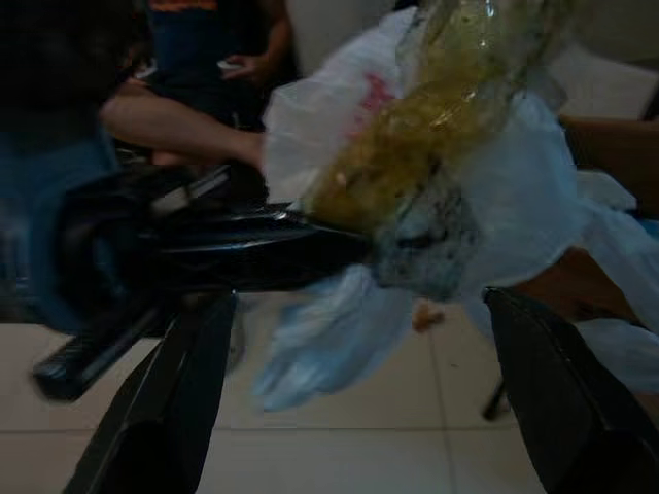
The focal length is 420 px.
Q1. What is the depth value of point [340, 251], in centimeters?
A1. 13.4 cm

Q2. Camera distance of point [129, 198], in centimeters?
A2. 12.6 cm

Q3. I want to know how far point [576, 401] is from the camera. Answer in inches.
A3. 2.8 in

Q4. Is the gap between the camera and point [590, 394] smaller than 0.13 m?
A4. yes

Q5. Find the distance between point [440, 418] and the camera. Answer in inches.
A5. 34.2 in

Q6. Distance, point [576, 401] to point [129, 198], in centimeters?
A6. 12.3 cm

